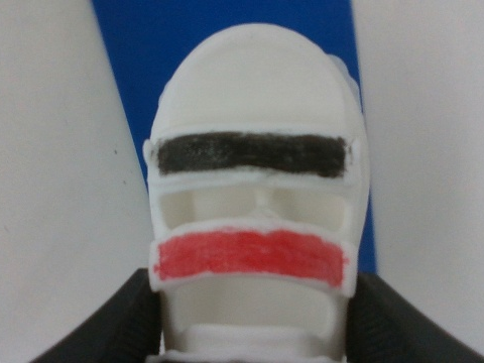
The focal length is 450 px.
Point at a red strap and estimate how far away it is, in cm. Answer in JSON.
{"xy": [250, 256], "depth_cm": 9.0}
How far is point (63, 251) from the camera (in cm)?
18.6
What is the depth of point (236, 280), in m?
0.091
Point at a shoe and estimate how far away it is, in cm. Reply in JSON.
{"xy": [254, 202], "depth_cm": 9.5}
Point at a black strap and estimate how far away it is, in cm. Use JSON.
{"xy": [251, 154], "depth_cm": 9.5}
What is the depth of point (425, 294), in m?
0.216
